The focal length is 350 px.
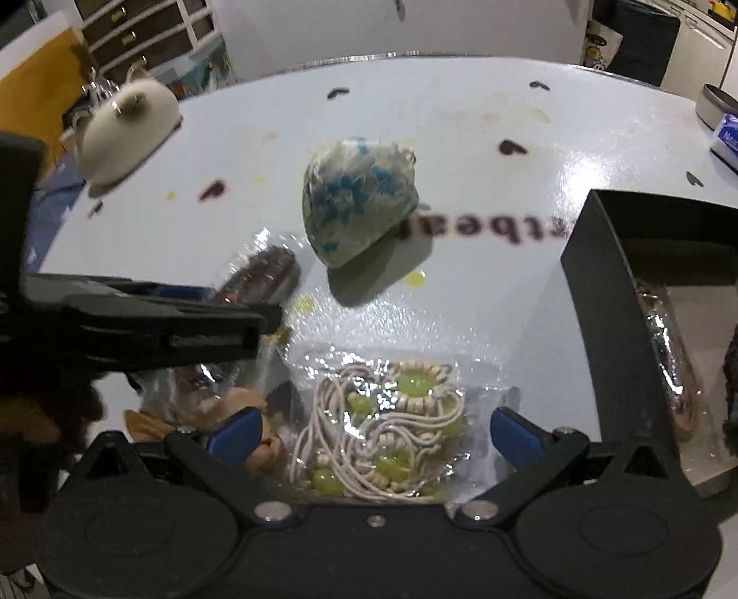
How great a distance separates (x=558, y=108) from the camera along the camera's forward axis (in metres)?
0.331

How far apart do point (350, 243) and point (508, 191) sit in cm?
14.9

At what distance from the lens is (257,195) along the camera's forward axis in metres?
0.307

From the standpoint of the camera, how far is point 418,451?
0.445ft

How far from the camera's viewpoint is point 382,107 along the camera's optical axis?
14.11 inches

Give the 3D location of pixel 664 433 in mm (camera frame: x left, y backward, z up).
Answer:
(-129, -104, -56)

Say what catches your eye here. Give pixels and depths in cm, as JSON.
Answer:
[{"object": "flowered pouch", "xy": [358, 202], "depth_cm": 20.0}, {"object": "black box", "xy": [609, 297], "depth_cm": 16.2}]

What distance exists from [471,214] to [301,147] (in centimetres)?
19.1

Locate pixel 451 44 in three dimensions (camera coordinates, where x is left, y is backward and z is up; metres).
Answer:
(-0.247, -0.867, 0.804)

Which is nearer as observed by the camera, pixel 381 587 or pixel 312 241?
pixel 381 587

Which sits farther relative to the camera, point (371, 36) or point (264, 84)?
point (371, 36)

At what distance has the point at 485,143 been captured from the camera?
0.304 meters

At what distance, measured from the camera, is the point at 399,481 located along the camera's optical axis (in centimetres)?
13.0

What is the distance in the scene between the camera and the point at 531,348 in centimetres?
20.1

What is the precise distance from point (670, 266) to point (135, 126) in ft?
2.011

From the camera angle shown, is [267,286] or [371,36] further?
[371,36]

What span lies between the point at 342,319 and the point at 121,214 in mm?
332

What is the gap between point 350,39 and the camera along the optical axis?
2.899 feet
